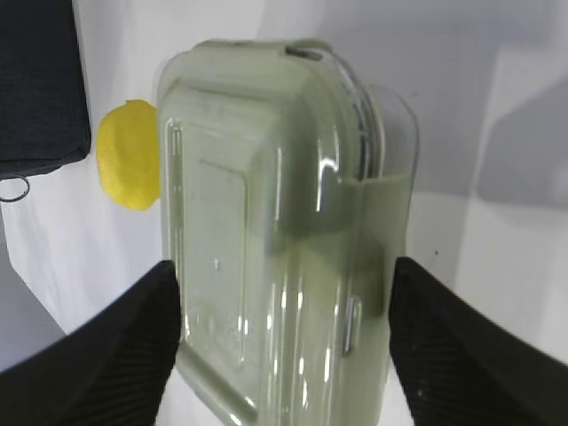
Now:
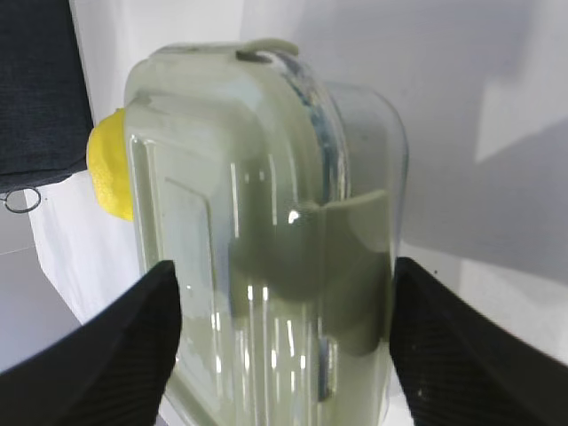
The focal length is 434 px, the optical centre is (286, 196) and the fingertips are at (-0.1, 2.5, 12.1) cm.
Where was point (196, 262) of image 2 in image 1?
[228, 235]
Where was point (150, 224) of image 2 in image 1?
[180, 203]
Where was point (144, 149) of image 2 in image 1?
[178, 133]
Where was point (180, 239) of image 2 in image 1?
[212, 215]
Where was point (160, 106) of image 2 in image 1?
[202, 93]
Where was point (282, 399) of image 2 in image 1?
[309, 355]
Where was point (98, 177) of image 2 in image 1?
[107, 164]
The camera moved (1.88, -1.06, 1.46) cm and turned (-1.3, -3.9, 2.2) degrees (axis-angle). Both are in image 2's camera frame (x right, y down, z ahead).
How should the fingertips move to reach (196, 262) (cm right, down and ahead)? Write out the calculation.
Match in image 1: (228, 235)
Lens distortion: small
Without the rotation = (228, 235) rotated by (1.3, 3.9, -2.2) degrees = (259, 226)
Disparity in x = 259 - 196 = 63 px
Pixels from centre = 259 - 286 = -27 px
Depth = (focal length × move right - pixels from centre × move ahead) / disparity = (434 × 1.88 - (-27) × 1.46) / 63 = (815.92 - (-39.42)) / 63 = 855.34 / 63 = 13.6 cm
Right of the camera = (x - centre x) × depth / focal length = (196 - 286) × 13.6 / 434 = -2.8 cm
Down from the camera = (y - centre y) × depth / focal length = (262 - 196) × 13.6 / 434 = 2.1 cm
From the fingertips = (right, down, depth) - fingertips = (-2.8, 2.1, 13.6) - (-0.1, 2.5, 12.1) = (-2.7, -0.4, 1.5) cm
Between the fingers? no
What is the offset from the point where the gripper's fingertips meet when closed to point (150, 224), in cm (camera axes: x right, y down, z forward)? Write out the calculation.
Match in image 1: (180, 203)
Lens distortion: small
Without the rotation = (180, 203) rotated by (1.3, 3.9, -2.2) degrees = (211, 197)
Disparity in x = 211 - 150 = 61 px
Pixels from centre = 211 - 286 = -75 px
Depth = (focal length × move right - pixels from centre × move ahead) / disparity = (434 × 1.88 - (-75) × 1.46) / 61 = (815.92 - (-109.5)) / 61 = 925.42 / 61 = 15.2 cm
Right of the camera = (x - centre x) × depth / focal length = (150 - 286) × 15.2 / 434 = -4.8 cm
Down from the camera = (y - centre y) × depth / focal length = (224 - 196) × 15.2 / 434 = 1.0 cm
From the fingertips = (right, down, depth) - fingertips = (-4.8, 1.0, 15.2) - (-0.1, 2.5, 12.1) = (-4.7, -1.5, 3.1) cm
Between the fingers? no
